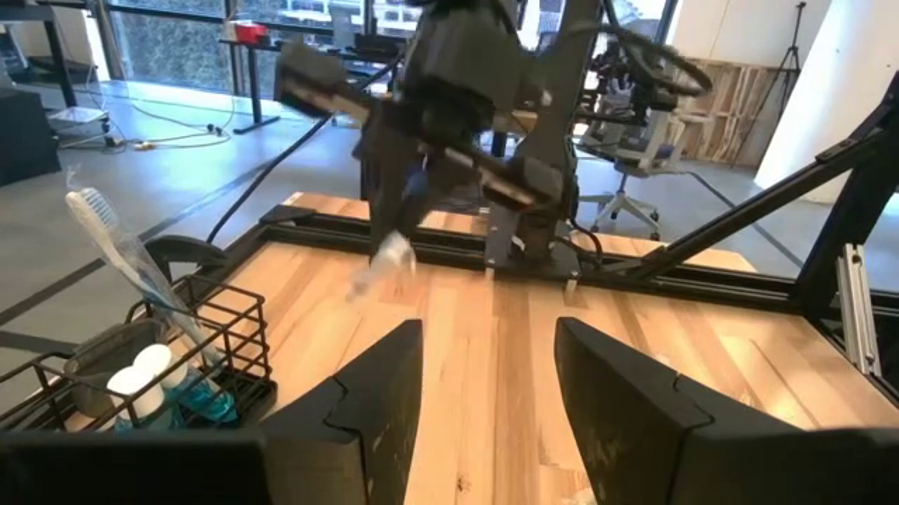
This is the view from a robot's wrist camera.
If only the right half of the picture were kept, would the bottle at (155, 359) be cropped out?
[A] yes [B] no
A
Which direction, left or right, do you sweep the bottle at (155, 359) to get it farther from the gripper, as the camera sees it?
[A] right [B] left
B
